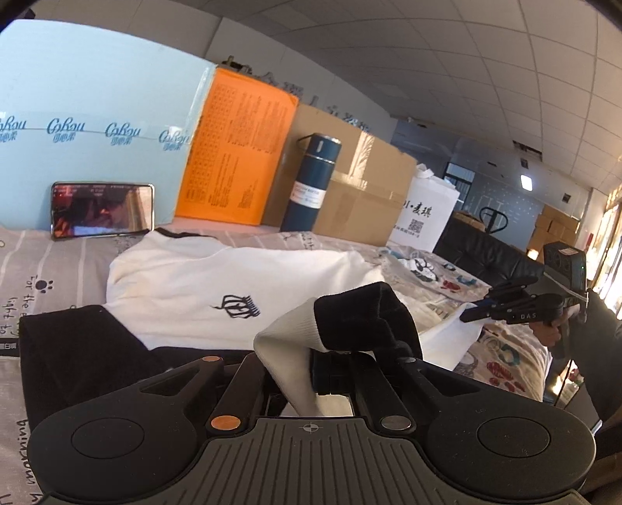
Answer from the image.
camera range to the point at <258, 206>: 0.575m.
the point at <400, 482> observed depth: 0.039m.
camera range to the point at <504, 261>: 1.532m.
the point at <465, 54> camera distance: 2.072m.
further back: the point at <200, 478> or the point at <187, 47>: The point at <187, 47>.
measured depth of the point at <342, 453>: 0.048m.
Distance (the point at <187, 47>, the point at <258, 206>): 3.797m.
the point at <465, 54> / the point at <342, 453> distance: 3.397m.
